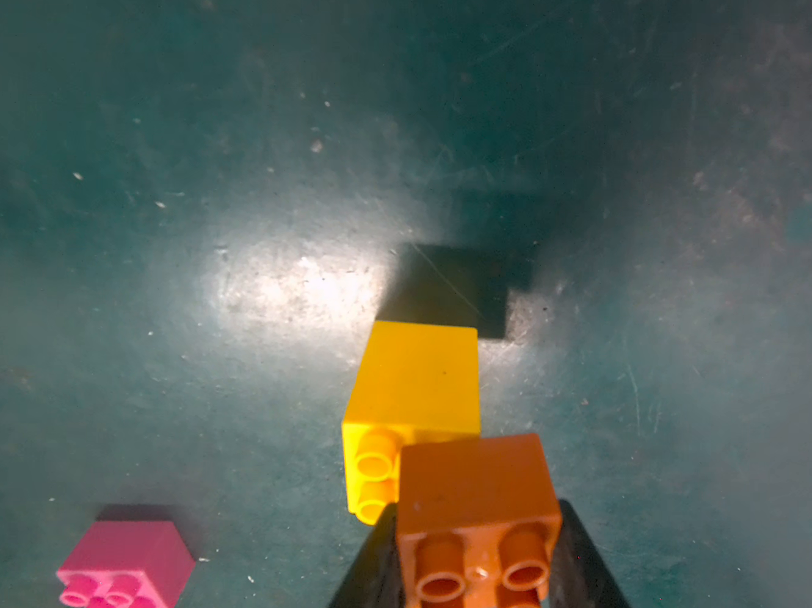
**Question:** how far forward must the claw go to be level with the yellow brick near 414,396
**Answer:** The axial distance from the jaws to the yellow brick near 414,396 is 17 millimeters.

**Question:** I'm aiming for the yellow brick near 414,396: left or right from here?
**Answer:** To grasp the yellow brick near 414,396, the jaws have to slide left.

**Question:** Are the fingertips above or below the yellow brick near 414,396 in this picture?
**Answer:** In the picture, the fingertips are below the yellow brick near 414,396.

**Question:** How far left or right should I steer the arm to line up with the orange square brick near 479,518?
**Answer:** The left/right displacement of the orange square brick near 479,518 relative to the tool tip is 2 millimeters to the right.

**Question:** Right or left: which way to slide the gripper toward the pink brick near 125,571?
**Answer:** To grasp the pink brick near 125,571, the jaws have to slide left.

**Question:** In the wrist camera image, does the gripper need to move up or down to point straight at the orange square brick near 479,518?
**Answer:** In this camera frame, the fingers aim at the orange square brick near 479,518 once they move up.

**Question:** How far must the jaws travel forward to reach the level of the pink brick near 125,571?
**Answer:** For the fingertips to be even with the pink brick near 125,571, the arm must advance 32 millimeters.

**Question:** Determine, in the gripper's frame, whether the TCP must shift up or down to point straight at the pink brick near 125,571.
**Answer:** In the gripper's frame, pointing straight at the pink brick near 125,571 requires the gripper to move down.

